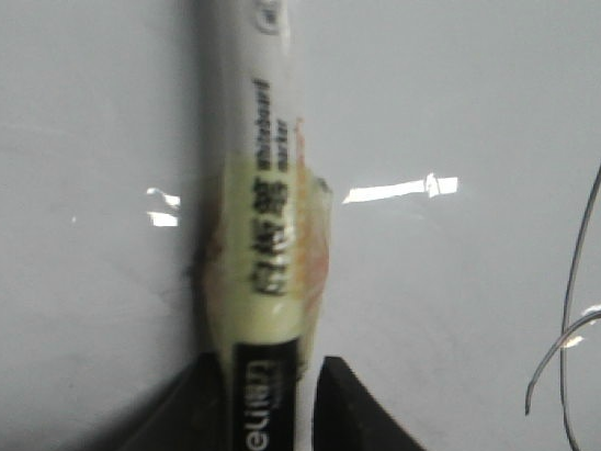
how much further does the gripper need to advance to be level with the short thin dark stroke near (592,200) ~0.069 m.
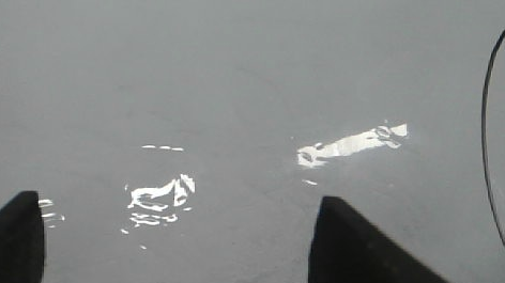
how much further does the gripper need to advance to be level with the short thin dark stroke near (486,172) ~0.147 m.
